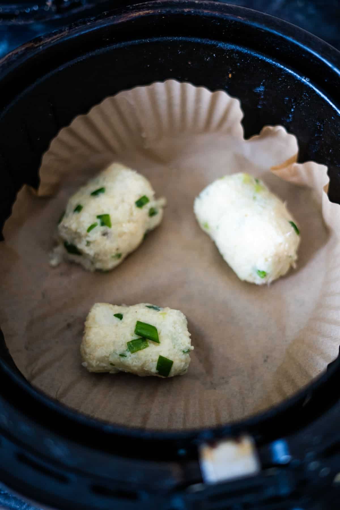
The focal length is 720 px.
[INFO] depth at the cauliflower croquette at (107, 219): 33.5 cm.
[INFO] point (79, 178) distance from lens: 35.9 cm.
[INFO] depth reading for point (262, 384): 31.9 cm.
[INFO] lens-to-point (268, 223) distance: 33.1 cm.
